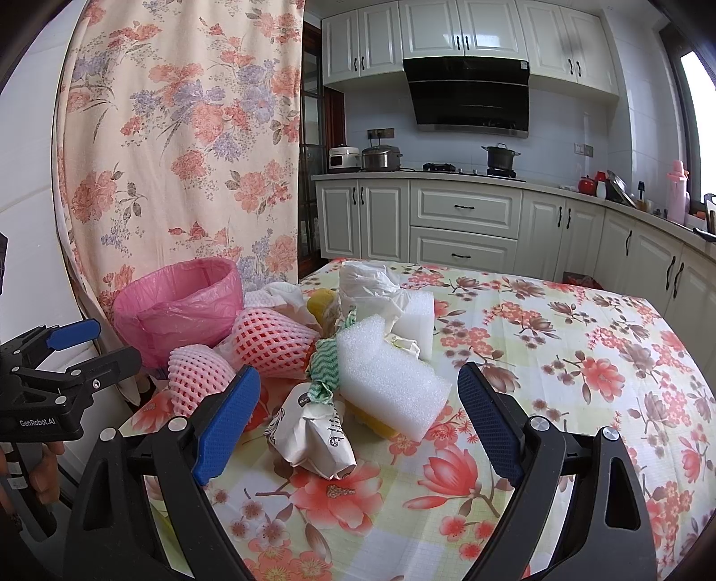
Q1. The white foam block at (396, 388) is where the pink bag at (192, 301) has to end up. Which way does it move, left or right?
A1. Right

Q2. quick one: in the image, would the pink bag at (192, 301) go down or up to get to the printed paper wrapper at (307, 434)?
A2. Down

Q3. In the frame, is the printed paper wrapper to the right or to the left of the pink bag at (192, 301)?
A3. Right

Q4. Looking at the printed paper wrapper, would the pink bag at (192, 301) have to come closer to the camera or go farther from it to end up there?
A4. Closer

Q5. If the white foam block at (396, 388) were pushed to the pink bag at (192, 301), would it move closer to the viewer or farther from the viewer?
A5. Farther

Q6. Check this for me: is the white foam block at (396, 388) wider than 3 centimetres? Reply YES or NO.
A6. YES

